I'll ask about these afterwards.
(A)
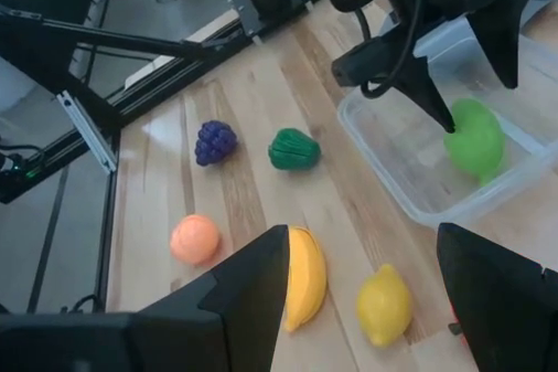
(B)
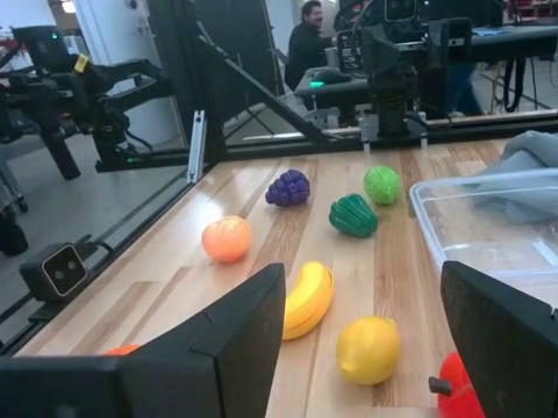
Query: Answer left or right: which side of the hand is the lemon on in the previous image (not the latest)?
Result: right
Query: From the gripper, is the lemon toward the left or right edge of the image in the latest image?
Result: right
